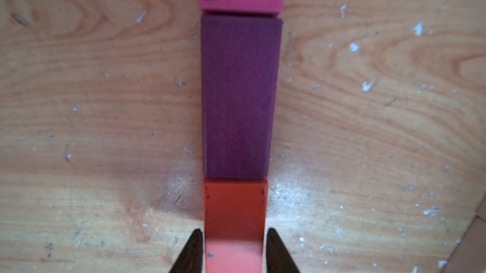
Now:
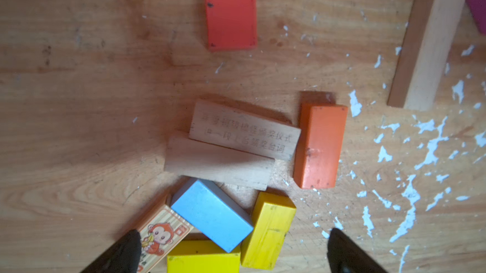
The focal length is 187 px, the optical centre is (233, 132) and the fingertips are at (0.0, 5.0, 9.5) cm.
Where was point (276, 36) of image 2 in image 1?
[289, 246]
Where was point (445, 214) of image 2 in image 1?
out of view
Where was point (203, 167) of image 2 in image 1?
out of view
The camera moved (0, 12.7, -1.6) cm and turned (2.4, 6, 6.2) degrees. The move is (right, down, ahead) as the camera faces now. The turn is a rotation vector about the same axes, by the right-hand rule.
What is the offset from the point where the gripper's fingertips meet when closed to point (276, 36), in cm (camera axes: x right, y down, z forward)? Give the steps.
Match in image 1: (289, 246)
Lens distortion: small
With the camera's turn undone = (289, 246) rotated by (-2.4, -6, -6.2) degrees = (282, 248)
Parallax in y = 248 − 36 = 212 px
Pixels from centre = 248 − 132 = 116 px
Depth = (focal length × move down − pixels from centre × move ahead) / parallax = (187 × 12.7 − 116 × (-1.6)) / 212 = (2374.9 − (-185.6)) / 212 = 2560.5 / 212 = 12.1 cm
Right of the camera ≈ 2.7 cm
Down from the camera ≈ -5.8 cm
Offset = (right, down, depth) − fingertips = (2.7, -5.8, 12.1) − (0.0, 5.0, 9.5) = (2.7, -10.8, 2.6) cm
If I closed now, would that point be between the fingertips? no
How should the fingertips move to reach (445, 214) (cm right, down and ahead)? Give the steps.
Match in image 1: out of view, so can't triangulate
Depth ≈ 19.3 cm
Right of the camera ≈ 21.9 cm
Down from the camera ≈ 7.9 cm
Offset = (right, down, depth) − fingertips = (21.9, 7.9, 19.3) − (0.0, 5.0, 9.5) = (21.9, 2.9, 9.8) cm
If I closed now, would that point be between the fingertips? no
